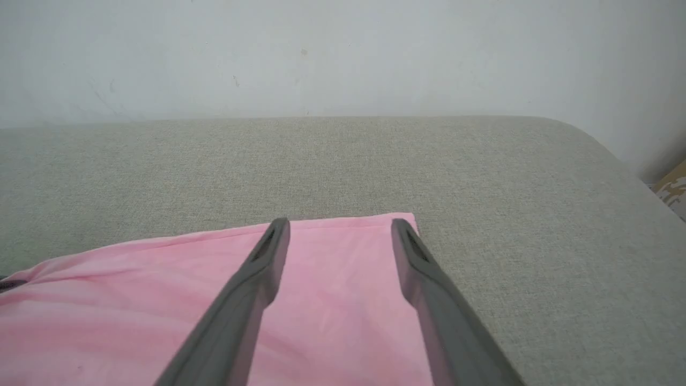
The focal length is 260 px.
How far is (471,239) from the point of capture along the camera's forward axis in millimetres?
225

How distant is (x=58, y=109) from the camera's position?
0.486 metres

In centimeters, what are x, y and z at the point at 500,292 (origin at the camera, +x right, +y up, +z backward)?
(11.8, -7.5, -19.2)

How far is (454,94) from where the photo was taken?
493 mm

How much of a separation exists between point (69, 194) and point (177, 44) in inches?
11.32

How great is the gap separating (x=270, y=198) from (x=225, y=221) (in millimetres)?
44

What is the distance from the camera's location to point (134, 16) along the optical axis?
0.379m

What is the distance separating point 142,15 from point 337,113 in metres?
0.338

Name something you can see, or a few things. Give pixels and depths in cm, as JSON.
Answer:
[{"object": "pale wall", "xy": [343, 54], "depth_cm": 43.3}]

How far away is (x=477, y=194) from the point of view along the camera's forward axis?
0.265 meters

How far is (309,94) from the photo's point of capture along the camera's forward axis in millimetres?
486

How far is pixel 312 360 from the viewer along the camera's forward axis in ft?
0.510

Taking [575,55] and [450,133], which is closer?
[450,133]

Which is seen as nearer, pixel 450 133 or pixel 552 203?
pixel 552 203

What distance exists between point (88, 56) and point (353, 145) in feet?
1.557

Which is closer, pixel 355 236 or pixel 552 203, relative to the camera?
pixel 355 236

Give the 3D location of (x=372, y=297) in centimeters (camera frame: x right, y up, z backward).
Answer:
(2.1, -7.2, -18.0)

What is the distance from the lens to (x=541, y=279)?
20.0 centimetres
